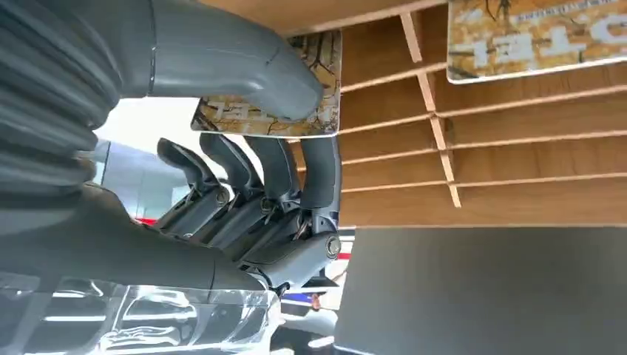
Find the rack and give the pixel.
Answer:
(517, 148)

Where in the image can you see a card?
[327,109]

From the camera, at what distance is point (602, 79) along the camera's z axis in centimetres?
11.9

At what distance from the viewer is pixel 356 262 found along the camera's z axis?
310 mm

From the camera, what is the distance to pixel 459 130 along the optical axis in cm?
16.5

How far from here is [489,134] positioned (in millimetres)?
157

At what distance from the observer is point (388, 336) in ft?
0.85

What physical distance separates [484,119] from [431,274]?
0.15m

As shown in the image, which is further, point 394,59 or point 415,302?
point 415,302

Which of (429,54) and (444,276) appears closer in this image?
(429,54)

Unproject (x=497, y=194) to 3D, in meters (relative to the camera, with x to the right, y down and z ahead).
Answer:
(0.112, 0.009, 0.194)

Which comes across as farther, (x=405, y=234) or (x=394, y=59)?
(x=405, y=234)

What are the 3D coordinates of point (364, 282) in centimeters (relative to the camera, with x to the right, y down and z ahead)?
(4.7, 9.4, 29.5)

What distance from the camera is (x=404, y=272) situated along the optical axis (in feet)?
0.91

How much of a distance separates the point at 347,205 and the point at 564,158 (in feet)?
0.44

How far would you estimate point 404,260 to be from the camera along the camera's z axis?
281mm

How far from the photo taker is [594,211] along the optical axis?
0.551ft

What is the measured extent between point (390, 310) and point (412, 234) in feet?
0.23

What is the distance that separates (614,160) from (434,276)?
0.15 metres
